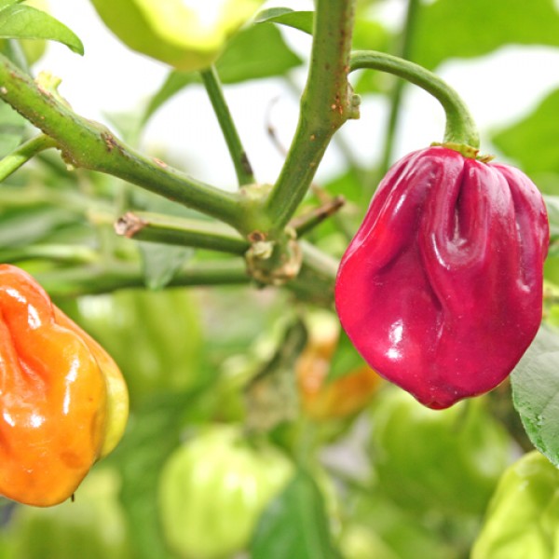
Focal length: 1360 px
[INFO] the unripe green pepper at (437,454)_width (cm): 3.6
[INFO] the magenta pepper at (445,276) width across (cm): 4.3
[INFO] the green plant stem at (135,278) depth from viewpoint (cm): 31.7
